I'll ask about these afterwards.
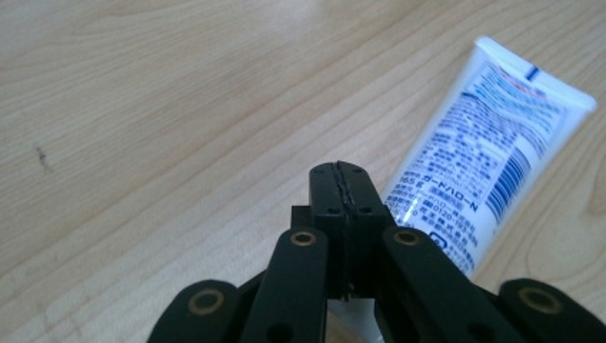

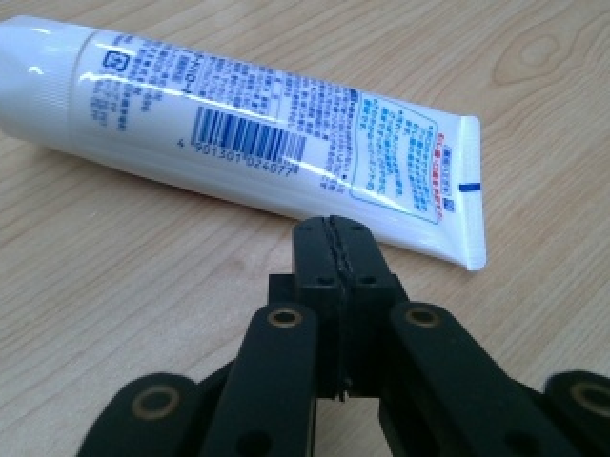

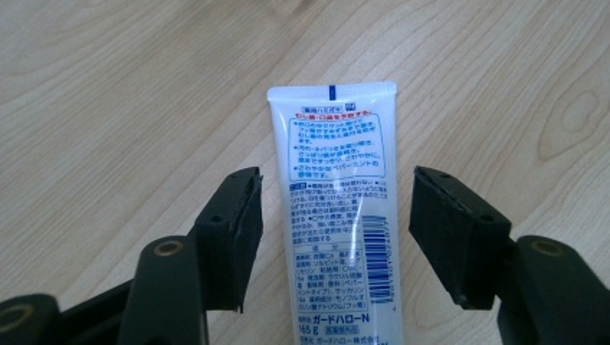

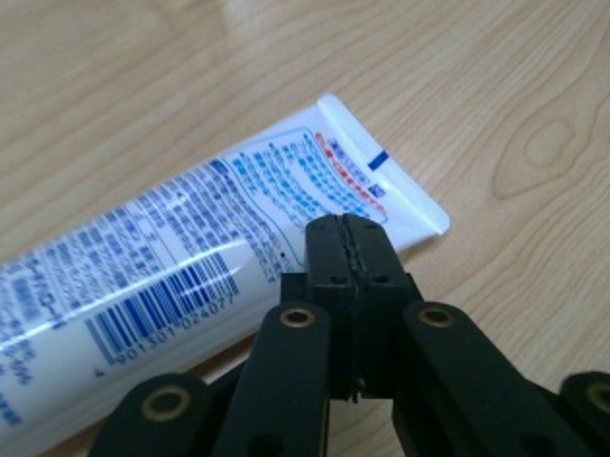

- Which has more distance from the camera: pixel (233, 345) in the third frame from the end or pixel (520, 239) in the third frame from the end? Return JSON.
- {"estimate": "pixel (520, 239) in the third frame from the end"}
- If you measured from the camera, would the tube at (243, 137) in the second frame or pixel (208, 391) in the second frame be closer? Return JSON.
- {"estimate": "pixel (208, 391) in the second frame"}
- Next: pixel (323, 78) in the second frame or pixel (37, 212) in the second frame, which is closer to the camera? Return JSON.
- {"estimate": "pixel (37, 212) in the second frame"}
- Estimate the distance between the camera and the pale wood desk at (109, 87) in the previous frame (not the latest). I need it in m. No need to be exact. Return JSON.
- {"estimate_m": 0.16}
